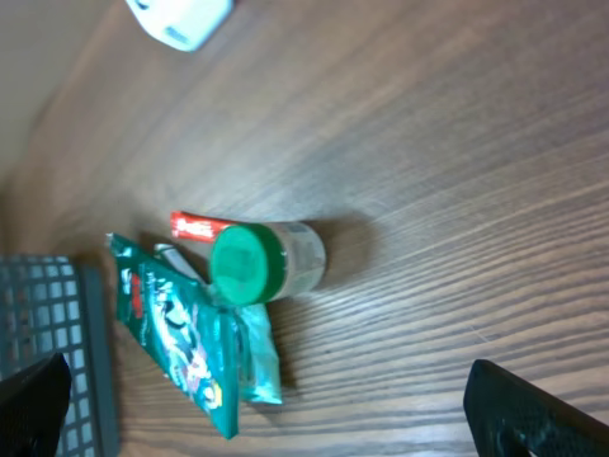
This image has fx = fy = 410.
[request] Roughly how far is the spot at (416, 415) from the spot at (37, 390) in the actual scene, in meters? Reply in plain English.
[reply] Straight line: 0.310 m.
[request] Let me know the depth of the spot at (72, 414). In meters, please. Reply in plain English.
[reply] Roughly 0.559 m.
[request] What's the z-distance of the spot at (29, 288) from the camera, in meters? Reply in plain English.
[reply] Looks like 0.535 m.
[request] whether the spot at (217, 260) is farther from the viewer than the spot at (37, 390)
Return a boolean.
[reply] true
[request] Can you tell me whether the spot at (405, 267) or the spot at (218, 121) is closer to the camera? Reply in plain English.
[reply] Going with the spot at (405, 267).
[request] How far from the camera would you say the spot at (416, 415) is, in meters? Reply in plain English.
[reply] Roughly 0.330 m from the viewpoint.
